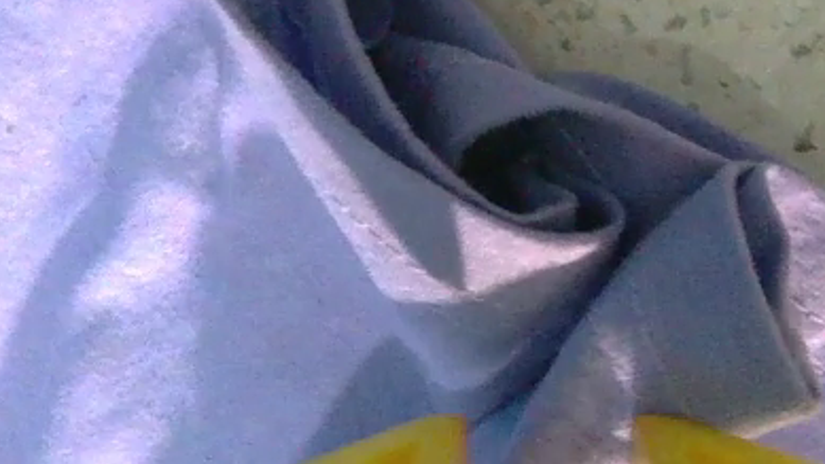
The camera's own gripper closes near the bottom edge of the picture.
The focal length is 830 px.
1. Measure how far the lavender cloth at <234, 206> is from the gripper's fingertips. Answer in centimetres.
It measures 7.8 centimetres.
